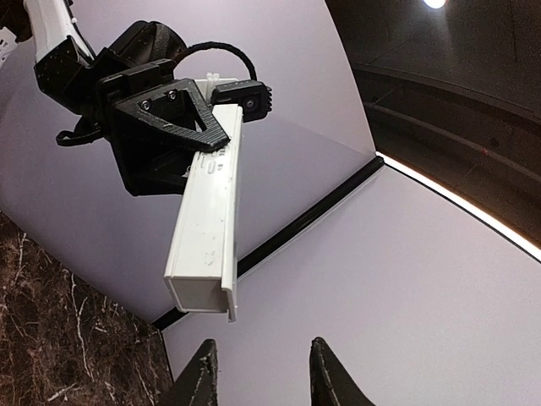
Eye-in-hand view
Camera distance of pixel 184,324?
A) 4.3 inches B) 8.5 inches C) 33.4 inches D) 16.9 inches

C)

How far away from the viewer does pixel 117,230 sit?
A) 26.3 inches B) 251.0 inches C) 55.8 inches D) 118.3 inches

A)

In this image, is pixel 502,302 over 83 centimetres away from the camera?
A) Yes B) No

B)

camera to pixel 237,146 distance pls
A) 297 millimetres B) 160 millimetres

B)

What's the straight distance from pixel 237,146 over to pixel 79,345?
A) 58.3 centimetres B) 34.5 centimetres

A)

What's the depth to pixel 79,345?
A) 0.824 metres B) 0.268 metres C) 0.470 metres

C)

